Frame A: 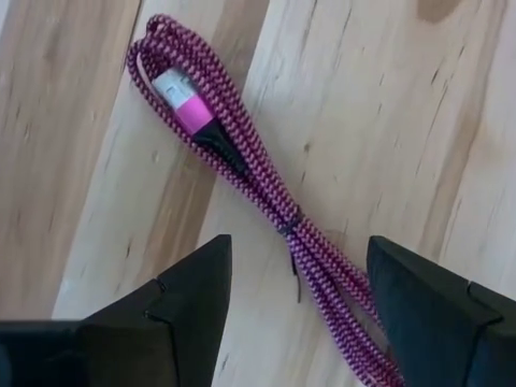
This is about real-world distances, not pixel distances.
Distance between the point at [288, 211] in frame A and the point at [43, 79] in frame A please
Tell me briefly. About 10.2 cm.
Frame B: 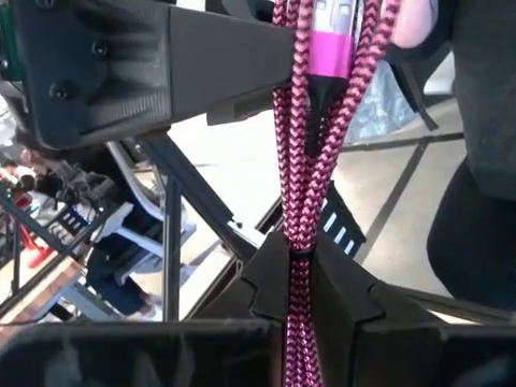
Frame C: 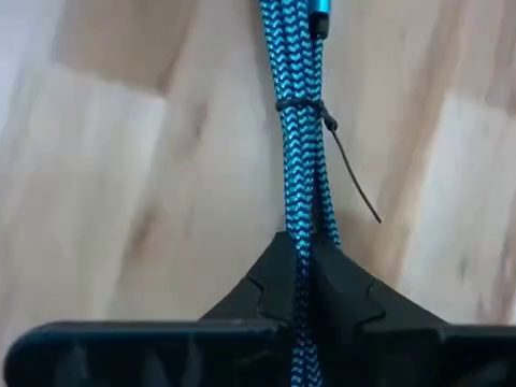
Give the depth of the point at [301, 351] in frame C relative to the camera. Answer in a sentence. It's about 9.1 cm away.
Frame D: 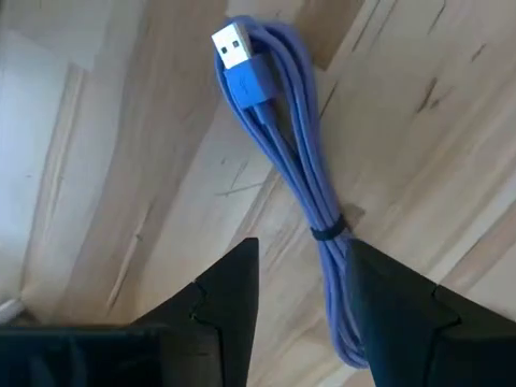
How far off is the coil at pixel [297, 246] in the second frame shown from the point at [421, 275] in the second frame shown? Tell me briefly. roughly 152.5 cm
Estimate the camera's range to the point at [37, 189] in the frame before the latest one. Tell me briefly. Estimated at 9.1 cm.
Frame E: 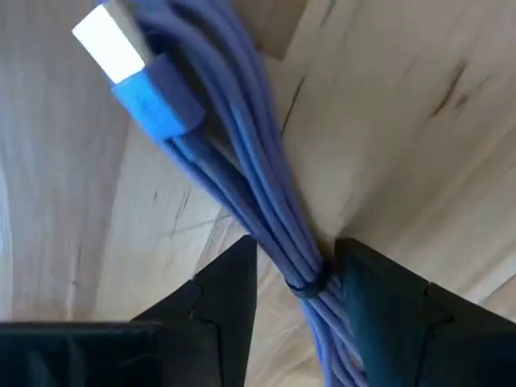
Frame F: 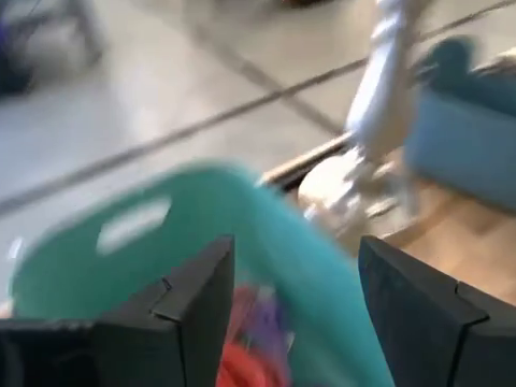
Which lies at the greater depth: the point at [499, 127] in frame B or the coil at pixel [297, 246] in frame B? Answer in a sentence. My answer is the point at [499, 127] in frame B.
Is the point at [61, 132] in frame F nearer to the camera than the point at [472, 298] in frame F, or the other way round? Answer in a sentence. The nearer one is the point at [472, 298] in frame F.
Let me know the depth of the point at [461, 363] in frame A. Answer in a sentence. The depth is 5.9 cm.
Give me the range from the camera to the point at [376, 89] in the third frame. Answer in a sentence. It's about 10.0 cm away.
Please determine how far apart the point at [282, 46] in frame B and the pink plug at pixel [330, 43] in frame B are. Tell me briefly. Approximately 1.3 cm.
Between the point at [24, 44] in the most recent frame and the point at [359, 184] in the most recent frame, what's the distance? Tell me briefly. Best guess: 286.3 cm.
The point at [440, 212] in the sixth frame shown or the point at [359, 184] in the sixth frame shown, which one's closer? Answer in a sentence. The point at [359, 184] in the sixth frame shown is in front.
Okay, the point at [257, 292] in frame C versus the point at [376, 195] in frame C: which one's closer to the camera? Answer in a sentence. The point at [257, 292] in frame C is closest.
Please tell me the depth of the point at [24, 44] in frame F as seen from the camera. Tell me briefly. Estimated at 242.4 cm.
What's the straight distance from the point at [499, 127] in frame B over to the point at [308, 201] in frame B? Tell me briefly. Around 70.5 cm.
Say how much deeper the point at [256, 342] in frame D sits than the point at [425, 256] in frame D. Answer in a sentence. I'd say 3.0 cm.
